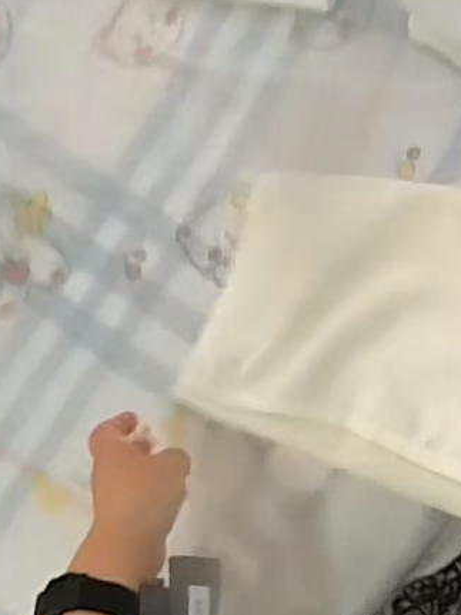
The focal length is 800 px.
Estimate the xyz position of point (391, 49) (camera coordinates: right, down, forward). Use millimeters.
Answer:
(147, -233, 731)

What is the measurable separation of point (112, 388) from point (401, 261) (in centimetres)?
30.4

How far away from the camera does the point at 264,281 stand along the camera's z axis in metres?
0.694

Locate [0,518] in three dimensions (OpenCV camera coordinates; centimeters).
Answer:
(-22.3, 20.6, 77.9)

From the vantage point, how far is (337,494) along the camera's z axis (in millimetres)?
699

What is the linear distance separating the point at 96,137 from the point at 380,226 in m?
0.300

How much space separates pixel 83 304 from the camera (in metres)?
0.787

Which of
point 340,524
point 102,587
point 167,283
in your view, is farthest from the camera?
point 167,283

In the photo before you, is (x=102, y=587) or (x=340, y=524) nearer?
(x=102, y=587)

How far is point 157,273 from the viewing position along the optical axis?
775 mm

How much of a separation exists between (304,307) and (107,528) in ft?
0.885

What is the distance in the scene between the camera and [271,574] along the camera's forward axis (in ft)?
2.333

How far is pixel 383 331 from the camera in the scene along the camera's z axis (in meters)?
0.638

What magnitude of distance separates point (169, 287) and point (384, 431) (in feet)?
0.878

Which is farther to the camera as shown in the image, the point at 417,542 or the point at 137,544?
the point at 417,542

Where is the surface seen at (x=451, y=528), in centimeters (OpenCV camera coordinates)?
(25.0, 25.0, 87.7)

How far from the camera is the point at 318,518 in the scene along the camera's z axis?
0.702m

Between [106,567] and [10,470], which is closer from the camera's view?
[106,567]

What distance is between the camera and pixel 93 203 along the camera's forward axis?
0.791m

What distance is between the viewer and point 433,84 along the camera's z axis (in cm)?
72.8

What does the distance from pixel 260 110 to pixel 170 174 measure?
10.5 centimetres

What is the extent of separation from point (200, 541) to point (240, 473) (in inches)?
2.91

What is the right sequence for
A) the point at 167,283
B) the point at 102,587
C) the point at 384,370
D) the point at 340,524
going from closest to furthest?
the point at 102,587, the point at 384,370, the point at 340,524, the point at 167,283
